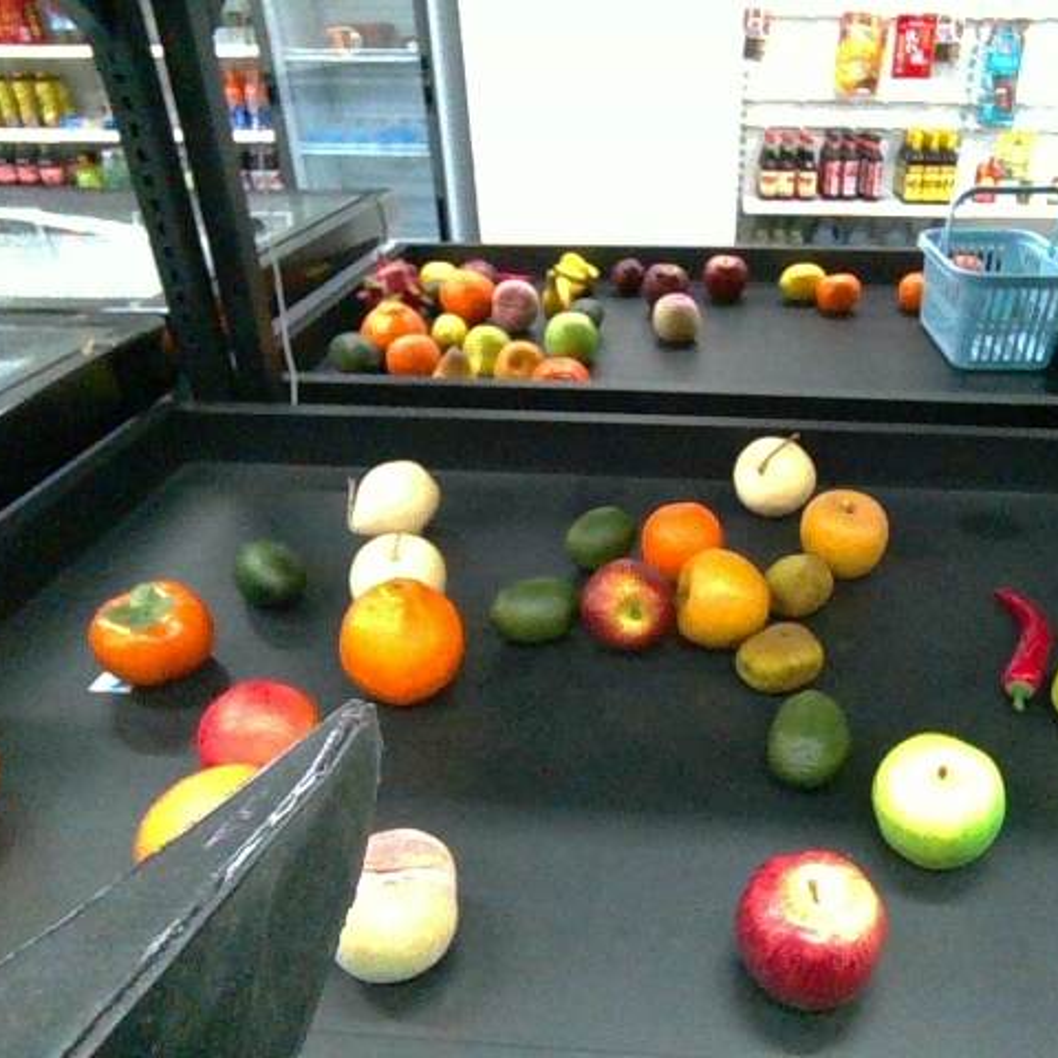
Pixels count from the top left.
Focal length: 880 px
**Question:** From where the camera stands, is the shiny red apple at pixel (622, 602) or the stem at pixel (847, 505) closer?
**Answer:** The shiny red apple is closest.

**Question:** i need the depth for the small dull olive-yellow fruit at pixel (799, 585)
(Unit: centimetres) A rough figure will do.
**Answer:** Close to 79 cm.

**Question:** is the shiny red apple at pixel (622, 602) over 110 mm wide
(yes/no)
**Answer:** no

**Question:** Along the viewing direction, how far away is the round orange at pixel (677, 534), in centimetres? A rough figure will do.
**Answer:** Looks like 82 cm.

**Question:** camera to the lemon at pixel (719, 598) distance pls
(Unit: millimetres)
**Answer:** Around 734 mm.

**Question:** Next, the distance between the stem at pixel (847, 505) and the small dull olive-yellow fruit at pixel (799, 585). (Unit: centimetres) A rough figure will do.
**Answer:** roughly 12 cm

